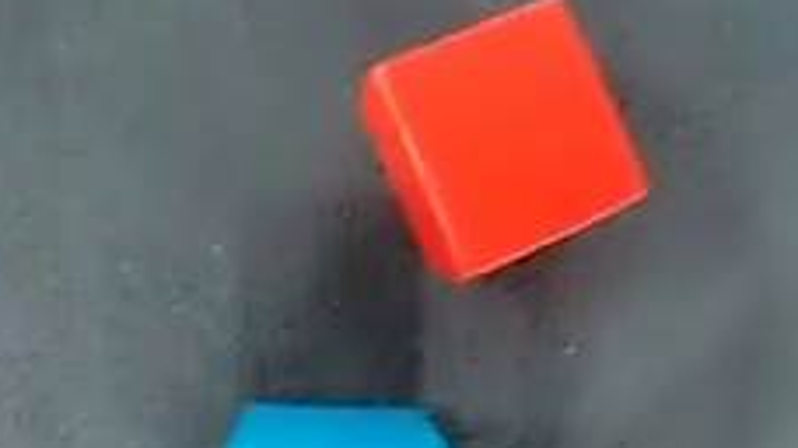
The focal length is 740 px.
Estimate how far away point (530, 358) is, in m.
0.120
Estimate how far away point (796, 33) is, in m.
0.118
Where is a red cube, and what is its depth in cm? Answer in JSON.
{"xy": [495, 124], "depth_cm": 9.0}
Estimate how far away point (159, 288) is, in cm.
12.1
